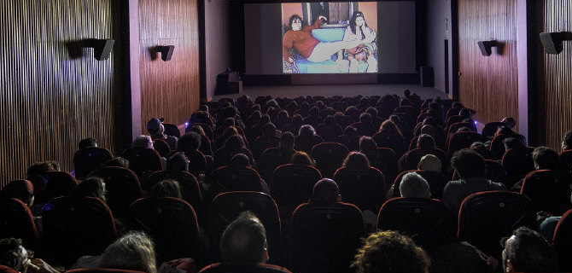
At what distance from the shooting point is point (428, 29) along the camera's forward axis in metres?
24.8

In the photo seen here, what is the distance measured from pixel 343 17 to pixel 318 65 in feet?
6.87

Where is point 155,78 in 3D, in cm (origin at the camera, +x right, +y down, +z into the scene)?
(-308, -140, 1533)

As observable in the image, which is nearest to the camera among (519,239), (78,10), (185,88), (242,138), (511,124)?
(519,239)

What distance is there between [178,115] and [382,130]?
9643 mm

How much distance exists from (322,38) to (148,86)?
1079 centimetres

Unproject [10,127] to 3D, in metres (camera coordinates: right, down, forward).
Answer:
(-3.78, -0.13, 9.03)

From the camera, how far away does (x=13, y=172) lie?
9085mm

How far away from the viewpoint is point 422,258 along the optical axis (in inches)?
105

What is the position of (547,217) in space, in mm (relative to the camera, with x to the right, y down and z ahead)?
(1753, 547, 4126)

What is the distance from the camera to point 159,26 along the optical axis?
1559 cm

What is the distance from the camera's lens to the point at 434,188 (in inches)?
221

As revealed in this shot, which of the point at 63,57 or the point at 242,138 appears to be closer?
the point at 242,138

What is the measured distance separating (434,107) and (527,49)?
2.17 meters

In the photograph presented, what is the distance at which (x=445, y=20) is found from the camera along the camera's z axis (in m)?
21.1

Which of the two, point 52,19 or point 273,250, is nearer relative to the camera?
point 273,250

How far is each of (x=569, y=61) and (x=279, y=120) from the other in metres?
5.30

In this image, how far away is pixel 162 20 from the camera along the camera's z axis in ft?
52.1

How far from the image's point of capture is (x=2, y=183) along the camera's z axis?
879cm

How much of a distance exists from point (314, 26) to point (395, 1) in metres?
3.46

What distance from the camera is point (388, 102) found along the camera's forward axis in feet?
46.6

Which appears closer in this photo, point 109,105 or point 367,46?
point 109,105

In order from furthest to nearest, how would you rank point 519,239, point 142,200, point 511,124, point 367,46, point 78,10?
point 367,46 > point 78,10 > point 511,124 > point 142,200 > point 519,239
